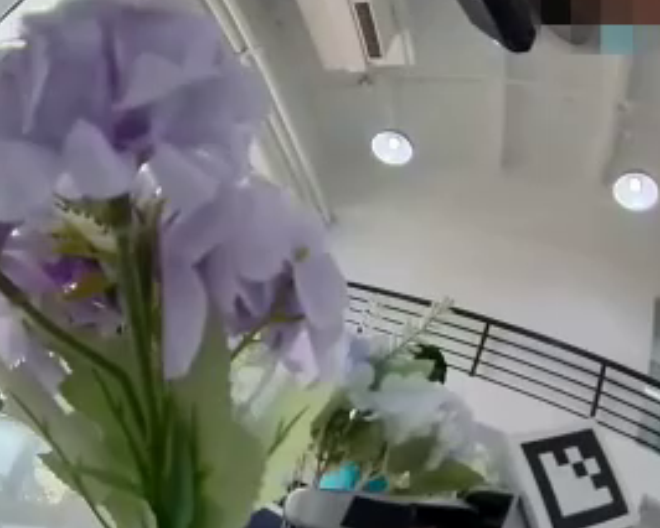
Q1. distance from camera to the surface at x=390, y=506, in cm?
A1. Somewhere near 17.8cm.

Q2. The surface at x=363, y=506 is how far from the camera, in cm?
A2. About 18.1cm.

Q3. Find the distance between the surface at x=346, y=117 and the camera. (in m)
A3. About 4.795m from the camera.

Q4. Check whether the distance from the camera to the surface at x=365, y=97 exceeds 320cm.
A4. yes

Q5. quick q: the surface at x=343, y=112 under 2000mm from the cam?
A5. no

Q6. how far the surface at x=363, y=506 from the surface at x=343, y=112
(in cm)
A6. Roughly 493.0cm in a straight line.

